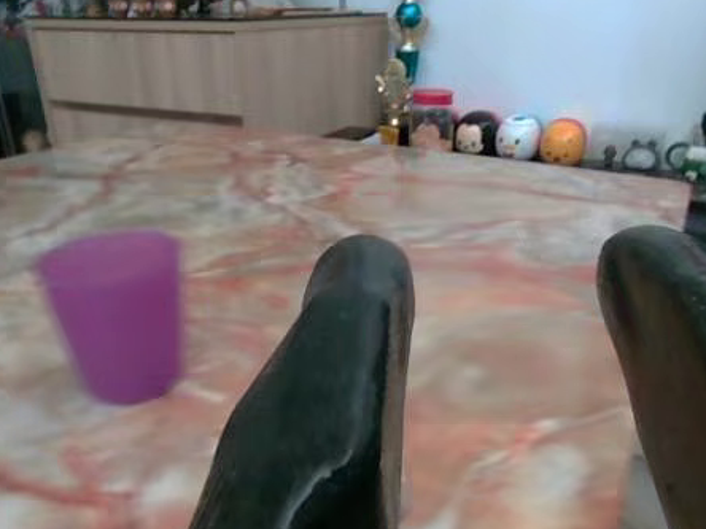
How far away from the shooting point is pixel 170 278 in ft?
1.171

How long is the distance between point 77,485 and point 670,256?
31.1 centimetres

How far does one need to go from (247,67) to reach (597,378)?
100.8 centimetres

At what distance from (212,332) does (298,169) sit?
17.42 inches

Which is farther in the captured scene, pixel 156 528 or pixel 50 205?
pixel 50 205

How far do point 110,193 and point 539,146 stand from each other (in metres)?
1.029

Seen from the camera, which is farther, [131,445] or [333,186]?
[333,186]

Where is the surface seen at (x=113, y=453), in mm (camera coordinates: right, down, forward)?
(-121, 96, 335)

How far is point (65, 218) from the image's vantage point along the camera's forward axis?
68.9cm

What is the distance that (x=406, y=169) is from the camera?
0.849 metres

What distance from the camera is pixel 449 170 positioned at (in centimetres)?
84.0

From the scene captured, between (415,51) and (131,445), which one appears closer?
(131,445)

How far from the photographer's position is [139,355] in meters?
0.358

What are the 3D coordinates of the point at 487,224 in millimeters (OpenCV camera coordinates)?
(138, -41, 641)

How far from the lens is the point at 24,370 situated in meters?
0.413

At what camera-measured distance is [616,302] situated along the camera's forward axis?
94 mm

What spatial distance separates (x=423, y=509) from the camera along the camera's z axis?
291 millimetres

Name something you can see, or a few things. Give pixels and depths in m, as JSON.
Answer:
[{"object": "cup", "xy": [116, 313], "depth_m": 0.340}]
